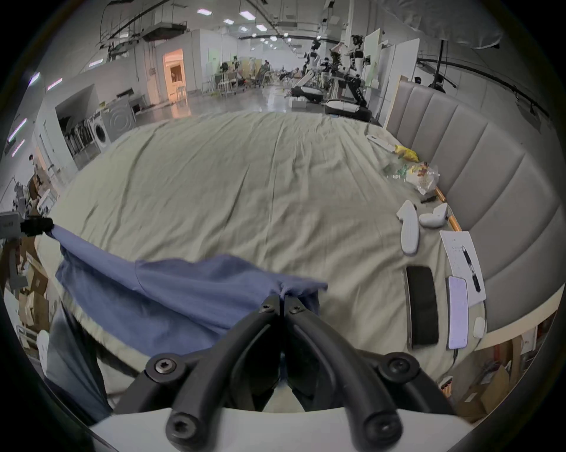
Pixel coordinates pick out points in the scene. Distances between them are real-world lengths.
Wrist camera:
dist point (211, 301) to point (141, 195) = 14.8 in
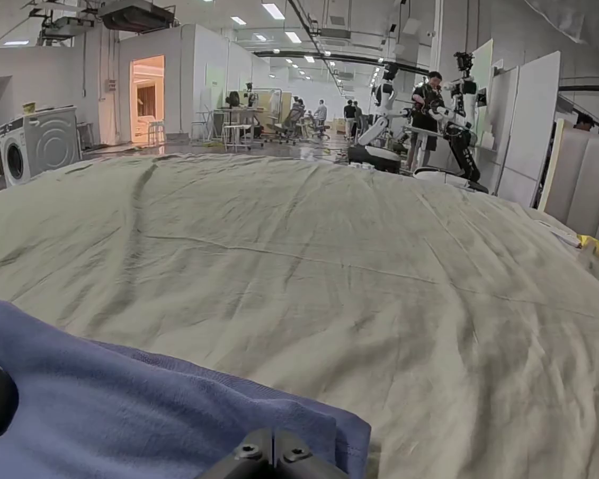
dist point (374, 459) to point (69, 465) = 5.9 in
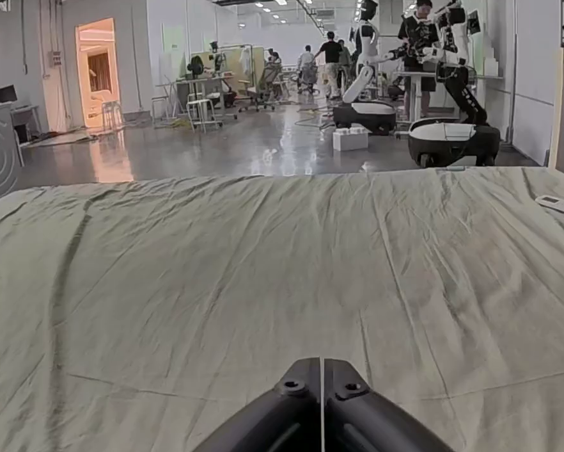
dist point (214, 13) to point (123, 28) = 75.7 in
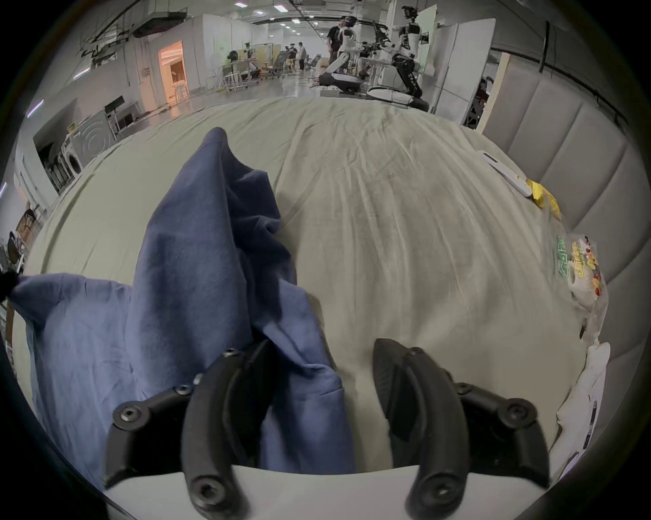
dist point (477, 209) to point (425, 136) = 8.3 in
